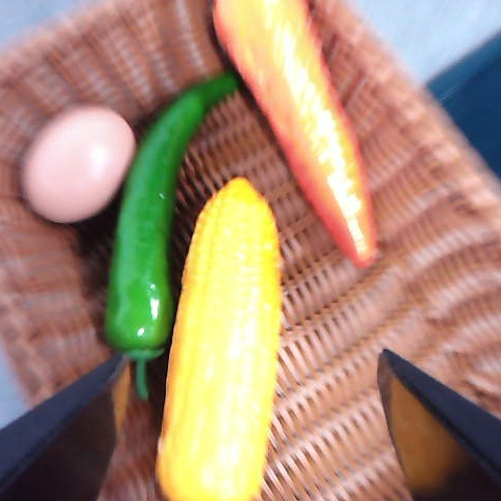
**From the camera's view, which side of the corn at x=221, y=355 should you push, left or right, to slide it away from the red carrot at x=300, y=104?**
right

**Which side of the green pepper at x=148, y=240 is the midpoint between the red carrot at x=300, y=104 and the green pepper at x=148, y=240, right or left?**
right

